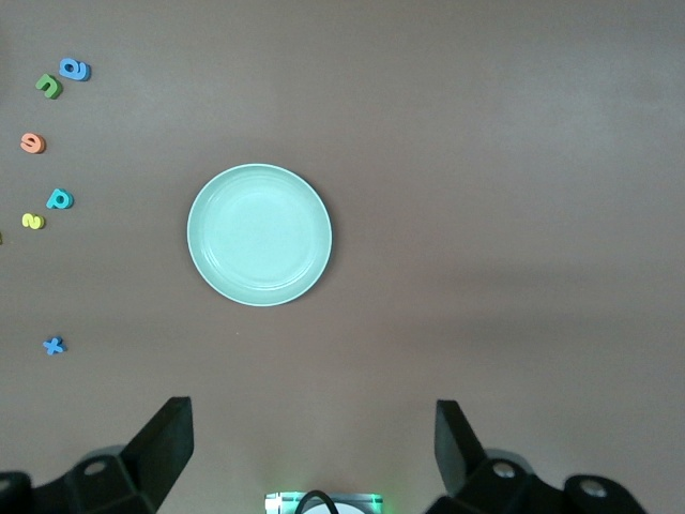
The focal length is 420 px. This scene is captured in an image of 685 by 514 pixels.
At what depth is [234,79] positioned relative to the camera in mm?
550

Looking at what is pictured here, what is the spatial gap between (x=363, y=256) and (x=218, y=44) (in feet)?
1.131

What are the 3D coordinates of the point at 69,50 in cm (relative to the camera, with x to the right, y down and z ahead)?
(-36.4, -27.4, 54.0)

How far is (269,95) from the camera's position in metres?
0.555

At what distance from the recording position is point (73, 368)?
64.1cm

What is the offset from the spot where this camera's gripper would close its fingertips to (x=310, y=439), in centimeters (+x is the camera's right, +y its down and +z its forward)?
(-4.5, 23.5, 50.8)

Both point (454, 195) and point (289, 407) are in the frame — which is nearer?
point (454, 195)

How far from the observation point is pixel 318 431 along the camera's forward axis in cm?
66.9

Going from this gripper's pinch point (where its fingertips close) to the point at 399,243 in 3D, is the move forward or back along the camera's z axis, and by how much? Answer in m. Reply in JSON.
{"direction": "forward", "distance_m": 0.438}

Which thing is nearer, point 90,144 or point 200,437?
point 90,144

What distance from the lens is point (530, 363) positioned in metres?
0.645

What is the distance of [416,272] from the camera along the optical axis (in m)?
0.612

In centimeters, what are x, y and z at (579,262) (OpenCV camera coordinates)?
(34.8, 0.6, 61.1)

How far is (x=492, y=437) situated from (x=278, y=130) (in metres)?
0.584

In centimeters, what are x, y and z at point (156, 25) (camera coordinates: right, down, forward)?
(-24.6, -30.4, 53.5)

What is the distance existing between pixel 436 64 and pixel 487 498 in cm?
55.9

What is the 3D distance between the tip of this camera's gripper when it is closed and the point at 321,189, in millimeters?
449

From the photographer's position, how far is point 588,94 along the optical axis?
0.559 m

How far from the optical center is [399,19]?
537 millimetres

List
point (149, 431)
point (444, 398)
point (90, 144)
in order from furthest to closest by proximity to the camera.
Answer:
point (444, 398) > point (90, 144) > point (149, 431)

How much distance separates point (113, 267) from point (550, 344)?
26.40 inches

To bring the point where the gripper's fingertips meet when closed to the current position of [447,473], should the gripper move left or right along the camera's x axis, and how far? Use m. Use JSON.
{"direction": "right", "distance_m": 0.043}

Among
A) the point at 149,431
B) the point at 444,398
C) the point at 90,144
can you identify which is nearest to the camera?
the point at 149,431

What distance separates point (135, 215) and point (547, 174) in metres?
0.589

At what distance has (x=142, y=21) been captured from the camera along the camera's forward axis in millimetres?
533

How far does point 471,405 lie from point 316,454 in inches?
10.44
